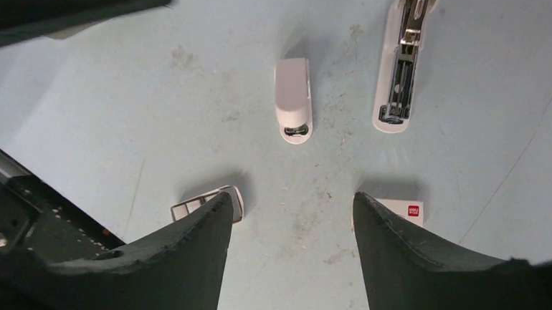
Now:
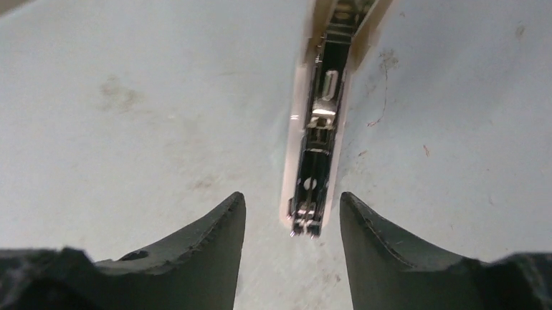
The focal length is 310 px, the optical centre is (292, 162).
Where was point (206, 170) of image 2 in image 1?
[235, 108]
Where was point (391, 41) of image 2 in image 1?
[357, 20]
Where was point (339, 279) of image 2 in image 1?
[330, 196]
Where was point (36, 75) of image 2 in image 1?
[134, 46]
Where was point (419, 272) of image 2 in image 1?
on the gripper
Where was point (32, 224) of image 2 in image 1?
[112, 149]
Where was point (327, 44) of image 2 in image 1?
moved
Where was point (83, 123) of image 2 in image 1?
[158, 76]
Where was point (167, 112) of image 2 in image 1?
[212, 67]
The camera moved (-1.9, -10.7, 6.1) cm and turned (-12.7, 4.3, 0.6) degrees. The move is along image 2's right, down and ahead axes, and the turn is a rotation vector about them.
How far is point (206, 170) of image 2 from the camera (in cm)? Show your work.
Match in image 1: (235, 108)
Lens distortion: small
Without the rotation = (235, 108) rotated by (12.7, -4.3, -0.6) degrees = (205, 32)
Disparity in y = 32 − 170 = -138 px
Pixels from centre = 32 − 162 = -130 px
Depth = (focal length × move down − pixels from centre × move ahead) ÷ disparity = (310 × (-10.7) − (-130) × 6.1) ÷ (-138) = (-3317 − (-793)) ÷ (-138) = -2524 ÷ (-138) = 18.3 cm
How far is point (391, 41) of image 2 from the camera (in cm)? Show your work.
Match in image 1: (357, 20)
Lens distortion: small
Without the rotation = (357, 20) rotated by (12.7, -4.3, -0.6) degrees = (338, -72)
Disparity in y = -72 − 41 = -113 px
Pixels from centre = -72 − 162 = -234 px
Depth = (focal length × move down − pixels from centre × move ahead) ÷ disparity = (310 × (-10.7) − (-234) × 6.1) ÷ (-113) = (-3317 − (-1427.4)) ÷ (-113) = -1889.6 ÷ (-113) = 16.7 cm
